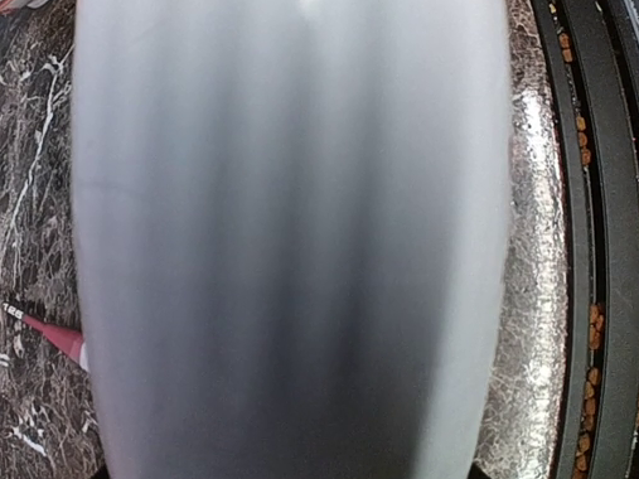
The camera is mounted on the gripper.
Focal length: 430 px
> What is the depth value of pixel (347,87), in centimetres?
Close to 4.4 centimetres.
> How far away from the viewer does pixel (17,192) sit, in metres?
About 0.267 metres.
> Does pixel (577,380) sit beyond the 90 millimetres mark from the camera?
Yes
